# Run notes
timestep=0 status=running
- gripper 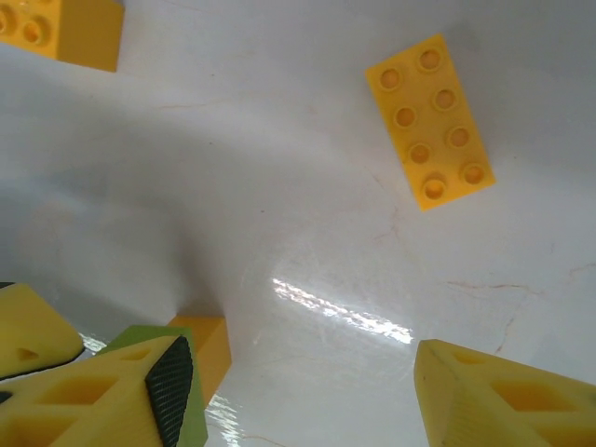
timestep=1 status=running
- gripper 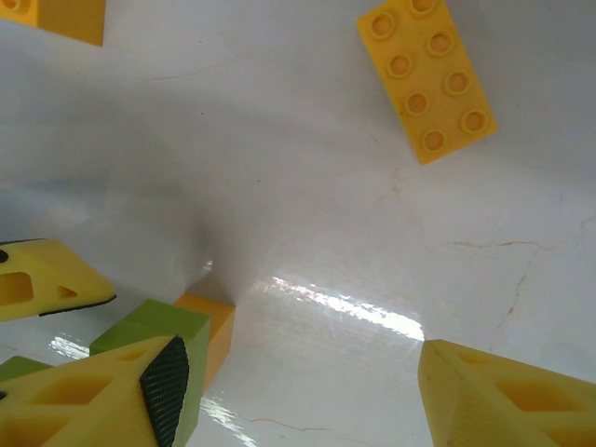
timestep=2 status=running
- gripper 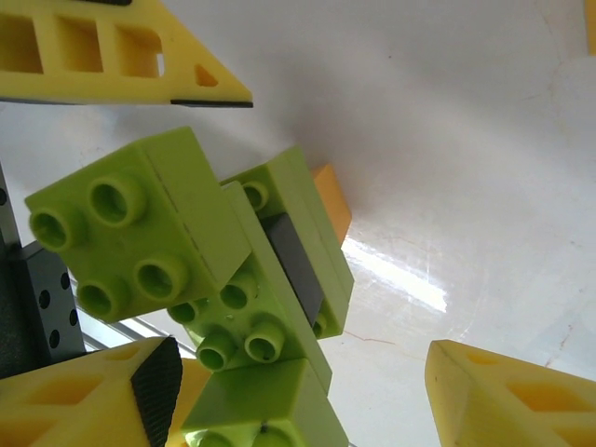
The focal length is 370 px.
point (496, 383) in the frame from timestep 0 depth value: 2.7 inches
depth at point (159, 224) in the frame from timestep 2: 2.6 inches
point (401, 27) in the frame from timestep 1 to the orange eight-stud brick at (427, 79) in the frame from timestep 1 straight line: 0.9 inches
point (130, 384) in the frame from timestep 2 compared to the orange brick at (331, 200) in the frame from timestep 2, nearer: point (130, 384) in the frame from timestep 2
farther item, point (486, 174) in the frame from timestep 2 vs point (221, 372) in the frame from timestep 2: point (486, 174) in the frame from timestep 2
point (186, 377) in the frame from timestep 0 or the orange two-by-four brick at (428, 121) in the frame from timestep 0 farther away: the orange two-by-four brick at (428, 121) in the frame from timestep 0
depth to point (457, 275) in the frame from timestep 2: 7.3 inches
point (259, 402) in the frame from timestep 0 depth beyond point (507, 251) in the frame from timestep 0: 2.0 inches
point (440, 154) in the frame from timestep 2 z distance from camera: 6.6 inches
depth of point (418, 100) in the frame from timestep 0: 5.7 inches
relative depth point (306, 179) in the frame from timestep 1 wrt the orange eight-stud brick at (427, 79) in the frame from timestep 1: 1.5 inches
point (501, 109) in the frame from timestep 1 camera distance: 6.1 inches
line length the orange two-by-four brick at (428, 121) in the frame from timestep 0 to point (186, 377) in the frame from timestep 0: 5.0 inches
